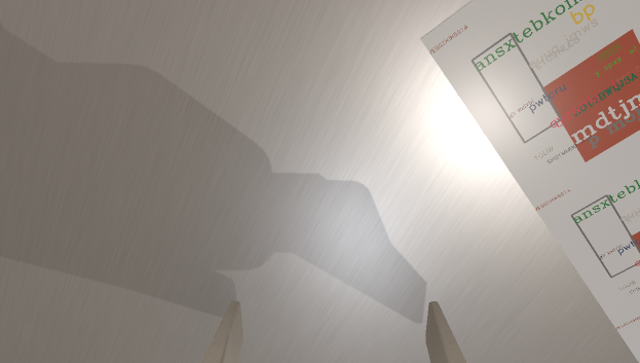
depth to the spot at (32,238) ... 15cm
camera range to the spot at (218,132) ... 13cm
the spot at (419,134) z-depth ... 13cm
depth reading for the spot at (28,25) ... 12cm
nearer the camera, the spot at (149,0) or the spot at (392,331) ... the spot at (149,0)
depth to the spot at (553,335) ... 16cm
Euclidean the spot at (218,132)–the spot at (32,238) ... 7cm
the spot at (392,331) distance from the spot at (149,0) ... 13cm
